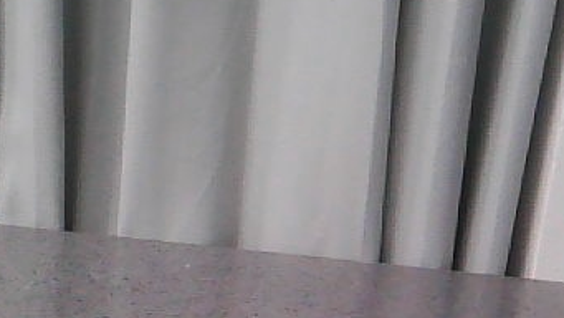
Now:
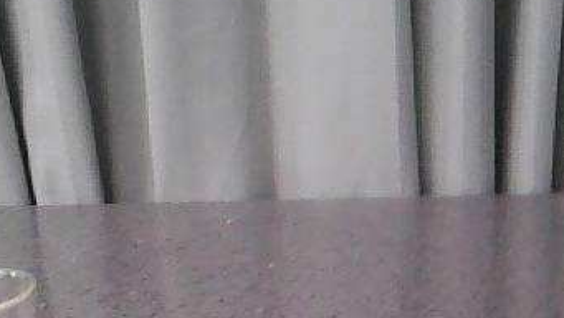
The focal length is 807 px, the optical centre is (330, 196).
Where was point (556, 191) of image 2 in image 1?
[510, 276]
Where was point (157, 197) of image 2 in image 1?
[119, 231]
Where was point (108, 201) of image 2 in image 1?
[68, 228]
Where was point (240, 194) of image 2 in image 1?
[203, 239]
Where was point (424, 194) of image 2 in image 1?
[382, 262]
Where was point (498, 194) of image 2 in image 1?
[454, 271]
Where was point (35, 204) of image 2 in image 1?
out of view
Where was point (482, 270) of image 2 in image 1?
out of view
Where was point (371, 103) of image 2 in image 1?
[343, 167]
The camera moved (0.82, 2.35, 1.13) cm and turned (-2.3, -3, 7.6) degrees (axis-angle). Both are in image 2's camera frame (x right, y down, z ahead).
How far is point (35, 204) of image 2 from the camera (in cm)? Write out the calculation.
In image 1: out of view, so can't triangulate
Depth by eye ~ 78.3 cm
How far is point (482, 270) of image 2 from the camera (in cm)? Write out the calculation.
In image 1: out of view, so can't triangulate
Depth by eye ~ 57.7 cm
